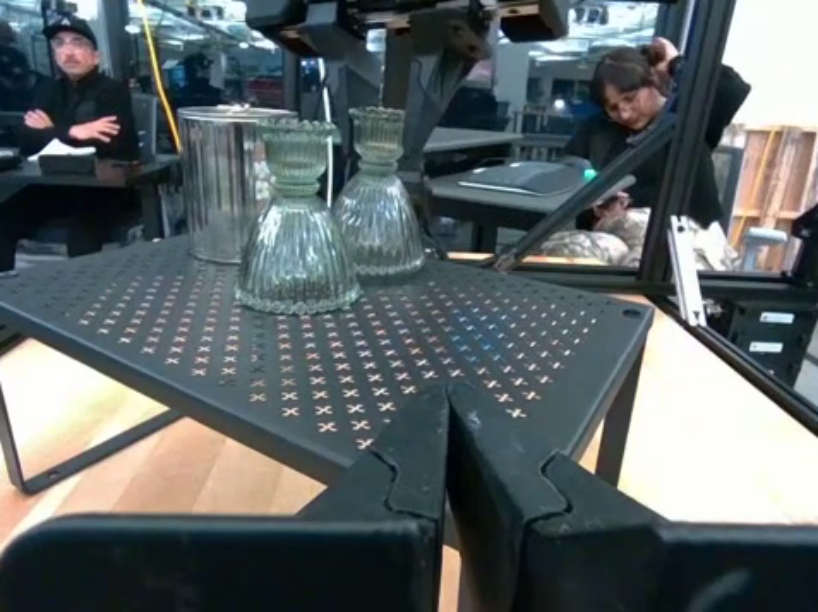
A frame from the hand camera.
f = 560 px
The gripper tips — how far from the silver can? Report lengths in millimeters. 276 mm.
